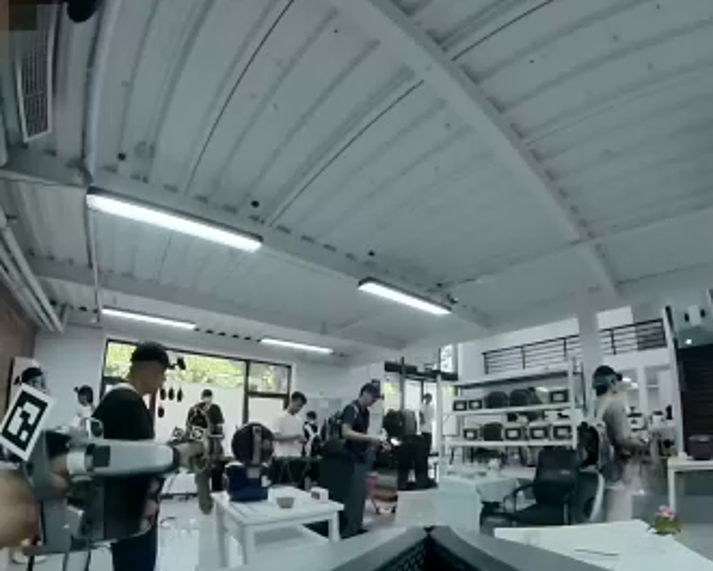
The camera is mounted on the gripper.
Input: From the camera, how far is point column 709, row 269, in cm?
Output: 240.3 centimetres
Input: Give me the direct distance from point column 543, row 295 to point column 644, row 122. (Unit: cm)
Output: 279.1 centimetres
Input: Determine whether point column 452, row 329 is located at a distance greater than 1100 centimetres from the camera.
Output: no
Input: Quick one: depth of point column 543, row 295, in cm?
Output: 385.6 centimetres
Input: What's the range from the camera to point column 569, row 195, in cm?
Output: 219.3 centimetres
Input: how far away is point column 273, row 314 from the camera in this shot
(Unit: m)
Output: 4.882 metres
